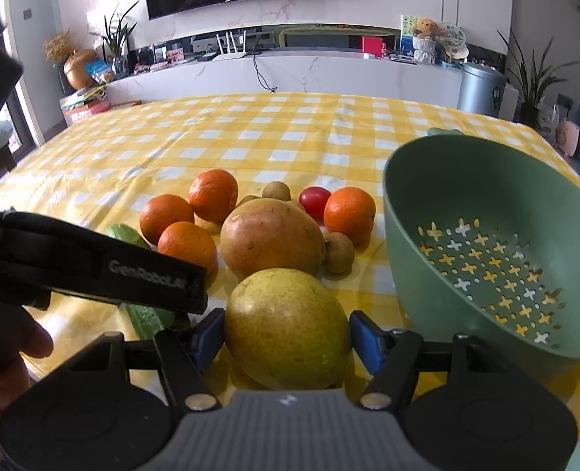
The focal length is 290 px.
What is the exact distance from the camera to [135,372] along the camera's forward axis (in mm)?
146

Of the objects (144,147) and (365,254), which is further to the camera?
(144,147)

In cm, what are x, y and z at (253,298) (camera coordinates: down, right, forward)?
(2.5, -1.4, 11.7)

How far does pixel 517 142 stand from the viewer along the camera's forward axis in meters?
0.393

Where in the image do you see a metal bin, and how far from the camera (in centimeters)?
(481, 89), 113.2 centimeters

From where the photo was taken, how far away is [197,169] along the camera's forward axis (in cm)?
33.5

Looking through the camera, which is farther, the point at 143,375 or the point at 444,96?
the point at 444,96

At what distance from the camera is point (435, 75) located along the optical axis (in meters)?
1.360

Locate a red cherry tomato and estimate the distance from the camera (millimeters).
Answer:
[314,200], 245 millimeters

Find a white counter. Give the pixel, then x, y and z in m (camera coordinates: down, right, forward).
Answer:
(294,73), at (-0.935, 0.024, 1.539)

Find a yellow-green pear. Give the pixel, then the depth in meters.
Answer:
(288, 327), 0.107 meters

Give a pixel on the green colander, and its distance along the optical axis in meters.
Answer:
(433,200), 0.222 meters

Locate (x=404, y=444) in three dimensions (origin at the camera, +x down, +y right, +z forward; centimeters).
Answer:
(3.7, 2.1, 4.1)

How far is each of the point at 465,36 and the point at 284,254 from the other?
6.651 ft

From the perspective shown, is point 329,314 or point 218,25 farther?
point 218,25

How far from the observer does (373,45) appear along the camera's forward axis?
1451 mm

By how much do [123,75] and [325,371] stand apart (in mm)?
2420

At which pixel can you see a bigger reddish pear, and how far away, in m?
(272, 236), 0.169 m

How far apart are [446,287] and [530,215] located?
0.599 feet

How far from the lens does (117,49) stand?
1650 mm

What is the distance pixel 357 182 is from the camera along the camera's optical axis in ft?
0.976

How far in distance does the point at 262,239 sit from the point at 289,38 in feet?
6.308

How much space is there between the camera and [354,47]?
1583 mm
